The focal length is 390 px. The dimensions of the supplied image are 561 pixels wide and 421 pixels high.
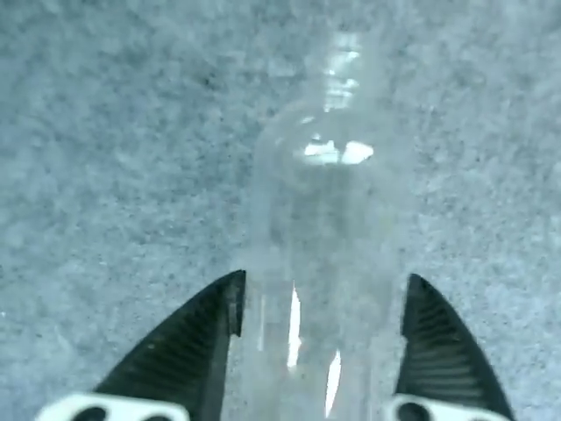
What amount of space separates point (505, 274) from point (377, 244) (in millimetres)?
50

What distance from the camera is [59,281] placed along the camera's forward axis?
13.8cm

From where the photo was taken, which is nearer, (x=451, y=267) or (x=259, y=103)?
(x=259, y=103)

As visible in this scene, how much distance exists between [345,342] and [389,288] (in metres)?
0.026

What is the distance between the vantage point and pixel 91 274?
0.451 feet

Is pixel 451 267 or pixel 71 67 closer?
pixel 71 67

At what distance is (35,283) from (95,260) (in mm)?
23

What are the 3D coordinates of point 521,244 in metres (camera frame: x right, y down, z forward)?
(0.083, 0.012, 0.144)

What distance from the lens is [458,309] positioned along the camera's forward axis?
0.150m

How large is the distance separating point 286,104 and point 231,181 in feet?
0.101

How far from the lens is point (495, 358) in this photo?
0.157 metres

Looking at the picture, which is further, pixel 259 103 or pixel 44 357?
pixel 44 357

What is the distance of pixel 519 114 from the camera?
130 millimetres

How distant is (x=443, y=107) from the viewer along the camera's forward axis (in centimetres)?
12.8

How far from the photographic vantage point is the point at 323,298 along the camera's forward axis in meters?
0.146

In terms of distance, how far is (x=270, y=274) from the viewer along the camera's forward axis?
0.142m

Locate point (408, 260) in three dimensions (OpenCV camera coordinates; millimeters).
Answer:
(43, 18, 144)

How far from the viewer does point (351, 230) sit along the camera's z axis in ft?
0.456

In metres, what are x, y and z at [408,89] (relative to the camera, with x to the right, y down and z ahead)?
(0.037, -0.039, 0.126)

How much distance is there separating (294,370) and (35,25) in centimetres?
14.2
